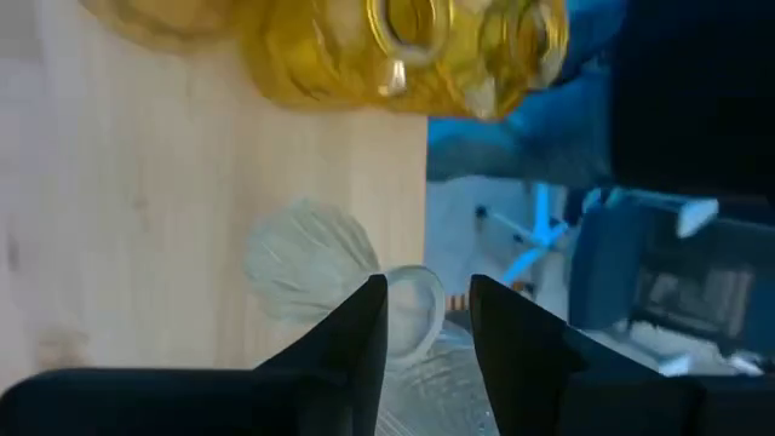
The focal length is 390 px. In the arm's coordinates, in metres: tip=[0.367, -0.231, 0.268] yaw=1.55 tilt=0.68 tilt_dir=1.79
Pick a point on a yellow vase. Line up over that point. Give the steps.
Yellow vase: at (448, 58)
Going straight down, the gripper lands at: (263, 221)
Offset right in the image ~ 0.058 m
Offset up in the image ~ 0.076 m
Image right, in the arm's axes = (cos(yaw), sin(yaw)) = (cos(1.55), sin(1.55)) = (0.021, 1.000)
Image up, in the arm's axes = (-sin(yaw), cos(yaw)) = (-1.000, 0.021)
Move = offset right * image right + offset up * image up = 0.058 * (0.021, 1.000) + 0.076 * (-1.000, 0.021) = (-0.075, 0.060) m
Target = tip + move = (0.367, -0.231) + (-0.075, 0.060) = (0.292, -0.171) m
Length of the move = sqrt((-0.075)**2 + 0.060**2) = 0.096 m
Lined up before the move (within 0.02 m)? 0.096 >= 0.02, so no
